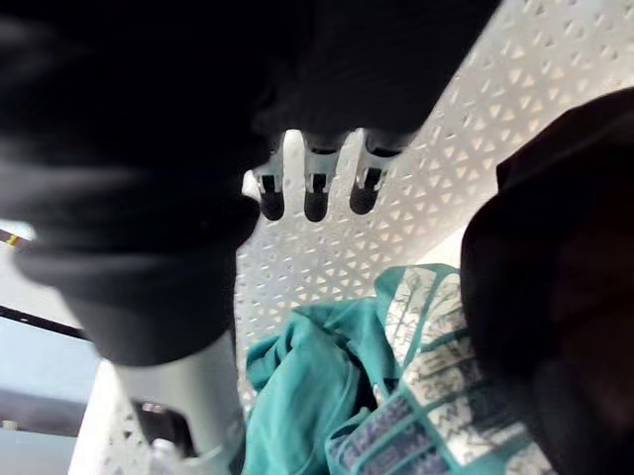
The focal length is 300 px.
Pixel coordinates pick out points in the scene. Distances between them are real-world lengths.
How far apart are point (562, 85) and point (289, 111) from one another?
7.50 inches

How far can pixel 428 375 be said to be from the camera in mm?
138

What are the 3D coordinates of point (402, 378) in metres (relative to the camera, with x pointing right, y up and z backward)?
(0.045, -0.062, -0.145)

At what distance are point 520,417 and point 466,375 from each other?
2.7cm

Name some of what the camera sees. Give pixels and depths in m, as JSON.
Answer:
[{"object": "patterned cloth", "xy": [436, 395], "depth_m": 0.134}]

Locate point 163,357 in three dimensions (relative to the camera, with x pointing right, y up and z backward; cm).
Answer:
(-3.0, -2.3, -6.3)

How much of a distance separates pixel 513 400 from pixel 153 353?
0.382ft

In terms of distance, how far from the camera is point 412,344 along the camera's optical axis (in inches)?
6.18

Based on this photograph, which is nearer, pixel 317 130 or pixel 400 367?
pixel 317 130

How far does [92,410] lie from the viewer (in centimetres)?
18.5

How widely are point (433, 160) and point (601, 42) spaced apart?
9.9 centimetres

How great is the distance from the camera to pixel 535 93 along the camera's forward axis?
0.171 m

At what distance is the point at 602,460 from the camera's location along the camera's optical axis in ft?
0.227

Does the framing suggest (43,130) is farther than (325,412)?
No

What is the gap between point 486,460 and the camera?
11.7cm

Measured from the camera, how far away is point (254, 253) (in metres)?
0.232

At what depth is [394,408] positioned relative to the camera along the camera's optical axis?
0.464ft

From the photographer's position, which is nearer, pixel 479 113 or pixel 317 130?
pixel 317 130
